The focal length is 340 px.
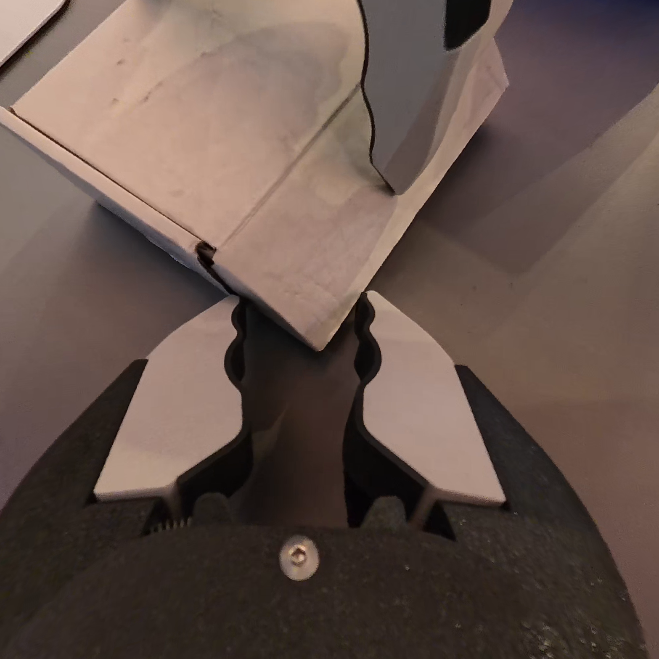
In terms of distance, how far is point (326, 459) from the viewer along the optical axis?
0.137 m

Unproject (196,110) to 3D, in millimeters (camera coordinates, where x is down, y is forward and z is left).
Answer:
(-77, 114, 47)

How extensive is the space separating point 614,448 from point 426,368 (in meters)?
0.099

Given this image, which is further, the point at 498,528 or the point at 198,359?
the point at 198,359

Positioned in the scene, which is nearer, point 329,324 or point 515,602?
point 515,602

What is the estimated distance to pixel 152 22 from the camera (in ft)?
0.400

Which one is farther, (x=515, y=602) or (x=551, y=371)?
(x=551, y=371)

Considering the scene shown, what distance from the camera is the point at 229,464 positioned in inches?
2.72

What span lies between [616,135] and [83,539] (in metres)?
0.248

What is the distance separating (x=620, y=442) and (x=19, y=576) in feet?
0.592

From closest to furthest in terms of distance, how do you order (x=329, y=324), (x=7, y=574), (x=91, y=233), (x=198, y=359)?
(x=7, y=574) → (x=198, y=359) → (x=329, y=324) → (x=91, y=233)

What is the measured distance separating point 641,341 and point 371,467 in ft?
0.466

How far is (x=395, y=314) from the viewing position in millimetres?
115

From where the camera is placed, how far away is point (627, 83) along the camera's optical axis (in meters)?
0.179

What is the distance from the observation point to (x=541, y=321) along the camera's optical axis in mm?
151

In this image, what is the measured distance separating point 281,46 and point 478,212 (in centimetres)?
10.8

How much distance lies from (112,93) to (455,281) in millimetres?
155

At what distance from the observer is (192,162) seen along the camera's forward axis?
10.9 cm

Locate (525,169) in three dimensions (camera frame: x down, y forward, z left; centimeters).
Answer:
(-7.7, 16.8, -9.3)

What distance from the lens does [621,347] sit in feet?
0.485

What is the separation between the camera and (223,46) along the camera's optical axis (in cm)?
12.0

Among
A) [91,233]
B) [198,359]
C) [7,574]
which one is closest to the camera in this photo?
[7,574]

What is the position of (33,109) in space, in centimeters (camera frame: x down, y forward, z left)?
(-8.0, 11.3, 10.8)
